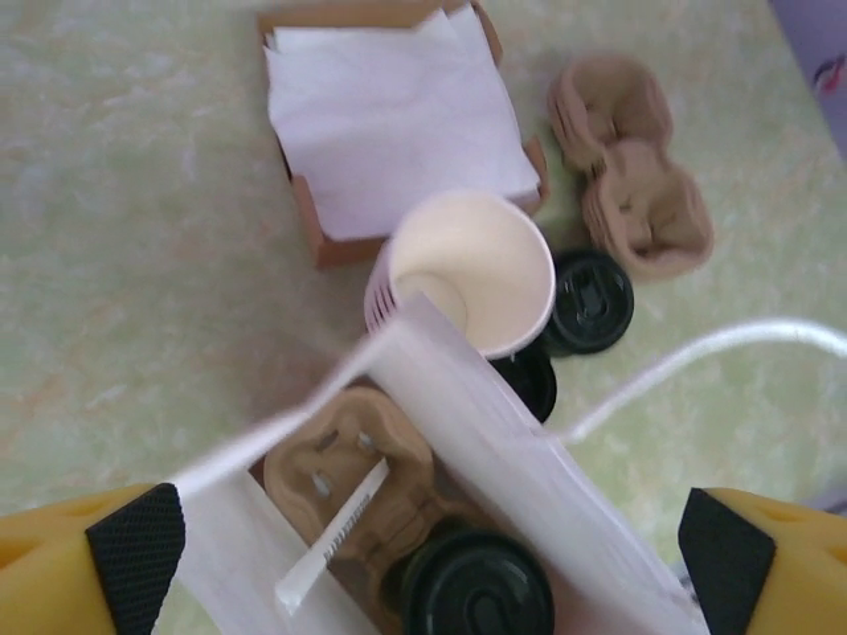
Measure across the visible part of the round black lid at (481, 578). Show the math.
Actual size ≈ 8.5 cm
Opposite edges: (401, 578), (547, 578)
Size in pixels = 547 - 401 = 146 px
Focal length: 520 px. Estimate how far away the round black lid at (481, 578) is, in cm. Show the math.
Distance = focal length * actual size / size in pixels = 520 * 8.5 / 146 = 30.3 cm
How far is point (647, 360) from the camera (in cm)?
49.1
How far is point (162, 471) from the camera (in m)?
0.382
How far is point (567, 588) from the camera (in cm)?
30.2
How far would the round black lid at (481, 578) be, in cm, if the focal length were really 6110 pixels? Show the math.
Distance = focal length * actual size / size in pixels = 6110 * 8.5 / 146 = 355.7 cm
